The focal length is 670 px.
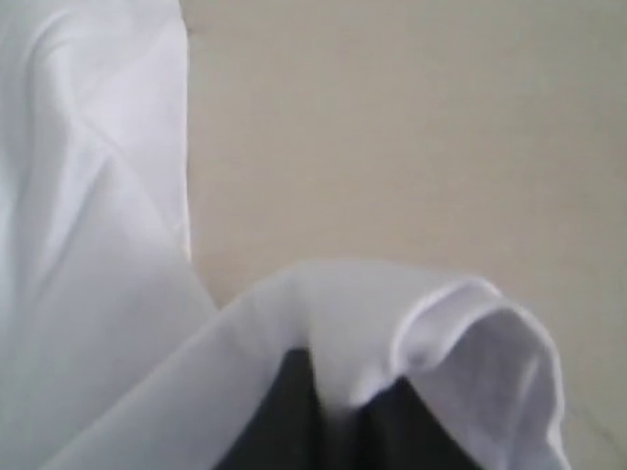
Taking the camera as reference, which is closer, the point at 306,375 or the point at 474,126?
the point at 306,375

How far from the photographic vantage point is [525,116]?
0.527ft

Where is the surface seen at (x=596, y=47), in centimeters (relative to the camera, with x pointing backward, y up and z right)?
(-16.3, 4.6, 7.0)

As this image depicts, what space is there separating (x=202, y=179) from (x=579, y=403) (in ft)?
0.343

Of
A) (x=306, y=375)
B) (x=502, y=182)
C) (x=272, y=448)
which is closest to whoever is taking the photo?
(x=272, y=448)

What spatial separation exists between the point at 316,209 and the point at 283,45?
4.8 centimetres

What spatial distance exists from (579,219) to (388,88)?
0.056 meters

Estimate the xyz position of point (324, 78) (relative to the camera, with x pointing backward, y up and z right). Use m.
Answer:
(-0.174, 0.041, 0.003)

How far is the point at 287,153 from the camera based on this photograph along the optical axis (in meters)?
0.171

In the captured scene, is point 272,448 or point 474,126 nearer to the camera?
point 272,448

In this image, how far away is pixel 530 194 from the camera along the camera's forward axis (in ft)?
0.510

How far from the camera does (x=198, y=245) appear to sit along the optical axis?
17.3 centimetres

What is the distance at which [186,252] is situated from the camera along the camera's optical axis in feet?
0.566

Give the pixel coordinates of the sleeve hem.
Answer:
(476,343)

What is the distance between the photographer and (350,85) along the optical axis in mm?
172

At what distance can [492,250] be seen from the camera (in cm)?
15.4

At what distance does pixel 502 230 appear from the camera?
0.155 m

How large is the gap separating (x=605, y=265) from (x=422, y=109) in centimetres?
5.6
